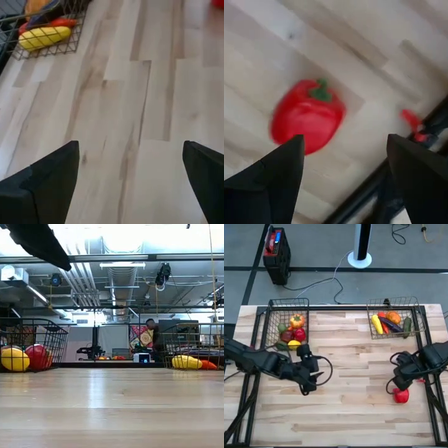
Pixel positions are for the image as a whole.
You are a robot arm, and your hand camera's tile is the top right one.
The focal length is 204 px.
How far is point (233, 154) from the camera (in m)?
0.307
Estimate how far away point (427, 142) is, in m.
0.268
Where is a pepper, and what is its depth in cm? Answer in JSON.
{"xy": [306, 121], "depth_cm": 20.7}
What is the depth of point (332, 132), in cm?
21.2
